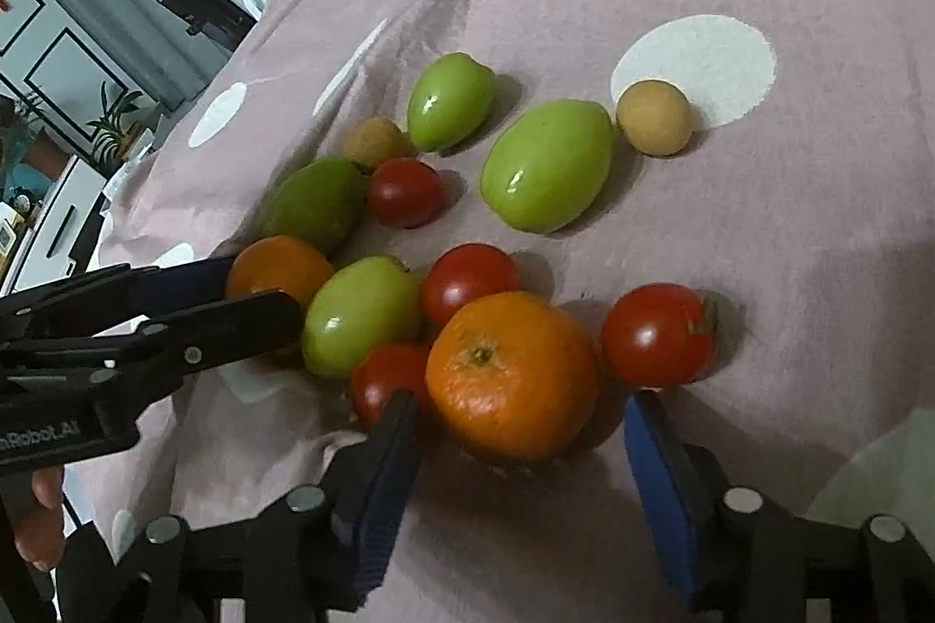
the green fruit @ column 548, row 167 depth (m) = 0.147
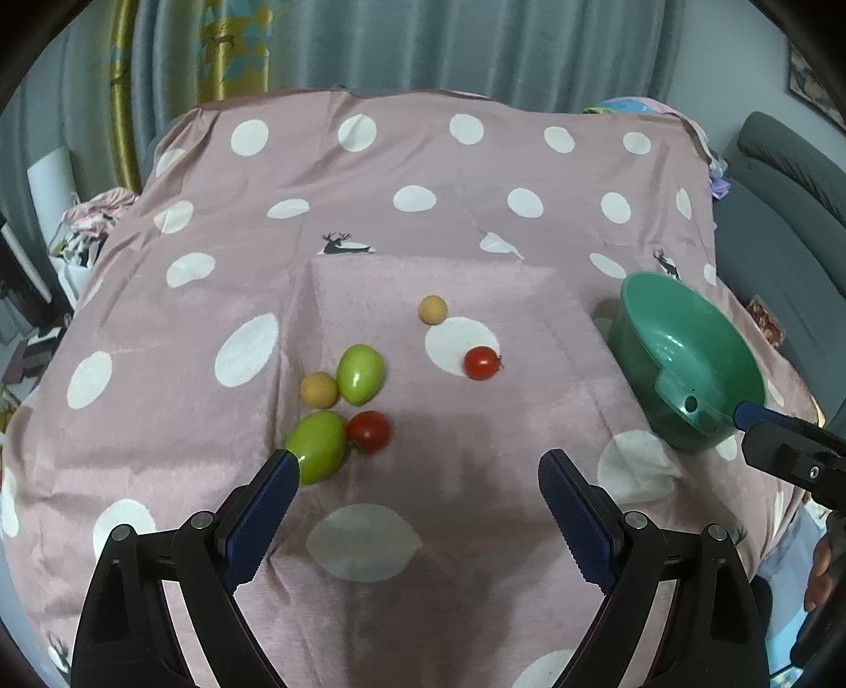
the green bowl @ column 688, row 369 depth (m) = 0.300
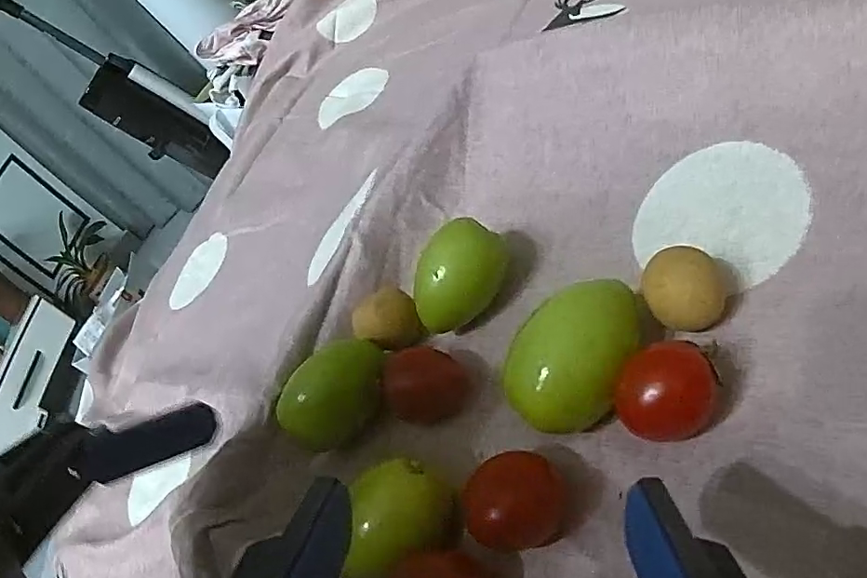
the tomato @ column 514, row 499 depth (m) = 0.151
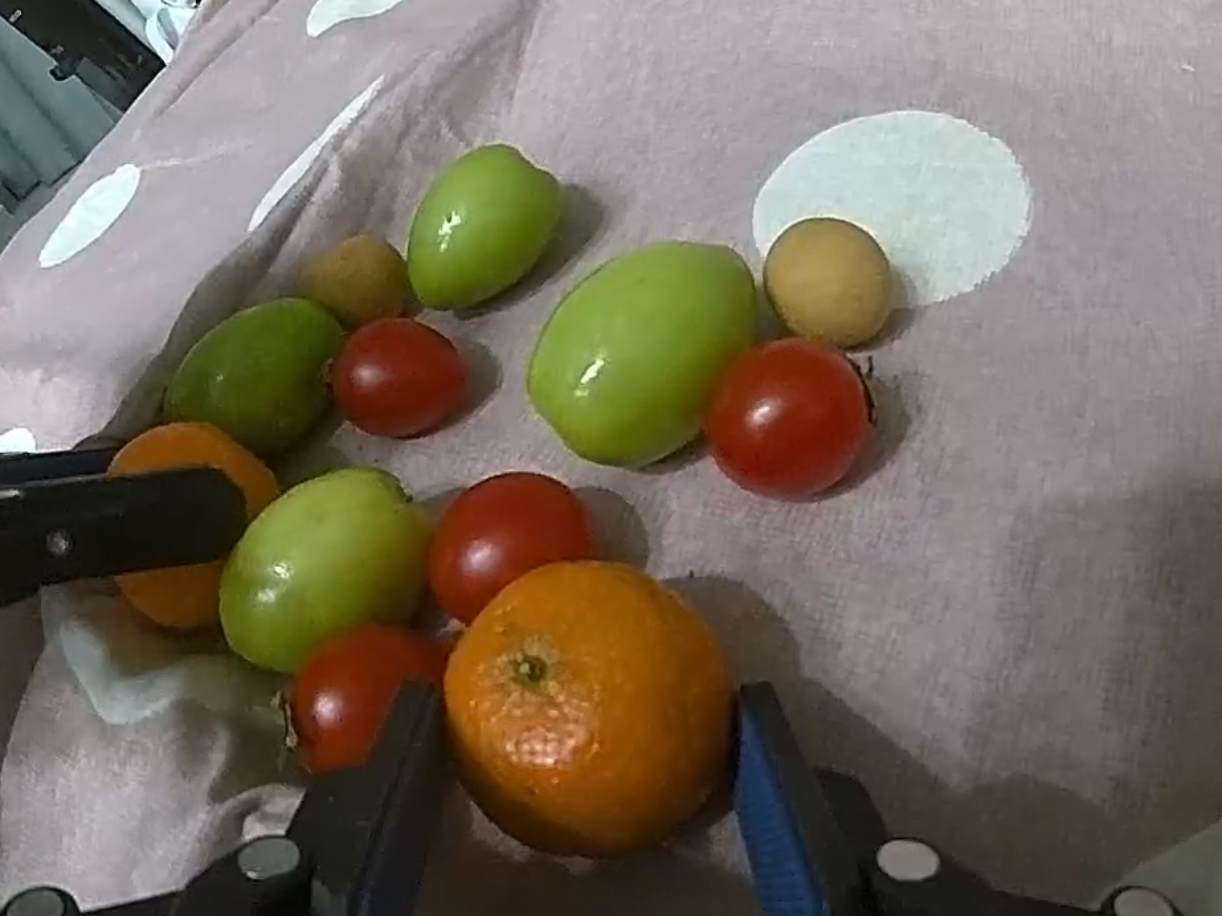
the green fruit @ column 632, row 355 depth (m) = 0.140
